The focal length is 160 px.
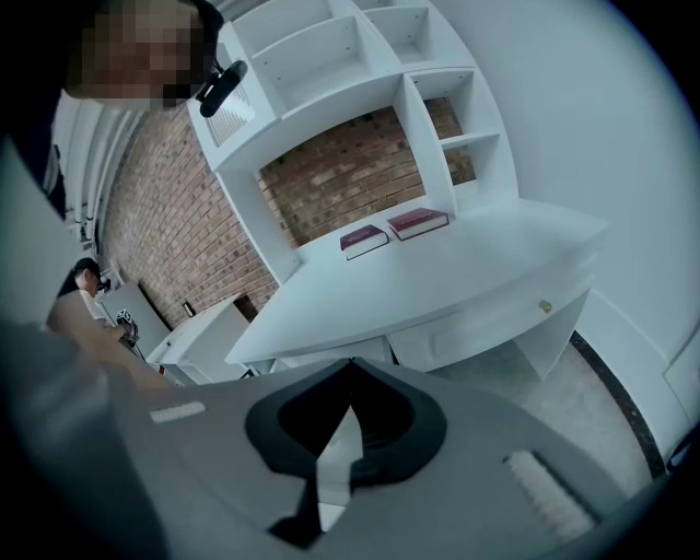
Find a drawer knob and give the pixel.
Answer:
[544, 308]

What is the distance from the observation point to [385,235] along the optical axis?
0.528 meters

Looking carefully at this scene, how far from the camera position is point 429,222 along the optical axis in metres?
0.473

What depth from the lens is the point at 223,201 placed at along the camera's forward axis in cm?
74.8

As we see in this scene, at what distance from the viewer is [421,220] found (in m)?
0.495

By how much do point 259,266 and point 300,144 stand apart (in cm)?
70.6

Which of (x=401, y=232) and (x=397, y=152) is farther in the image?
(x=397, y=152)

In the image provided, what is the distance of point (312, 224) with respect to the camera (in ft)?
2.657

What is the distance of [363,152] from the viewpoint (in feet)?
2.094

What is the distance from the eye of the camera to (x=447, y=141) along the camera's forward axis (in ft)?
1.215

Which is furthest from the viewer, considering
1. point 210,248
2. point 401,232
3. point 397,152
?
point 210,248

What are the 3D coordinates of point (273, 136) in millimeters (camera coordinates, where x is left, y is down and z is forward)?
(268, -483, 428)

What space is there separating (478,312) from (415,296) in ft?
0.345

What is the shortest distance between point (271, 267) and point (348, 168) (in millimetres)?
550

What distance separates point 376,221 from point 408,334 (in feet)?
1.929

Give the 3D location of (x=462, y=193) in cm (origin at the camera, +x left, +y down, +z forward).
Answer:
(-49.8, -38.4, 62.0)

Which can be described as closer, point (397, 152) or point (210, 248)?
point (397, 152)

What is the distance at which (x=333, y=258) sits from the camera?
650mm
